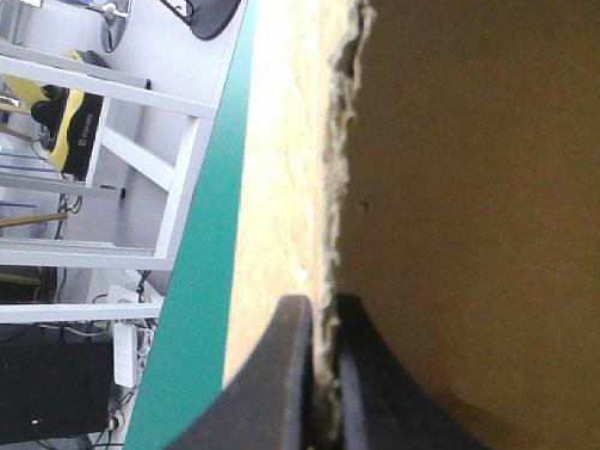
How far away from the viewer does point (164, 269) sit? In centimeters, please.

223.7

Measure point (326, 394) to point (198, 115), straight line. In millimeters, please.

1919

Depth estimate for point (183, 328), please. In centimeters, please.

58.7

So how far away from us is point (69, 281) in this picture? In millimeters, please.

3192

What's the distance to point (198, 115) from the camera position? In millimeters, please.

1944

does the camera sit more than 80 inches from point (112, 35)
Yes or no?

Yes

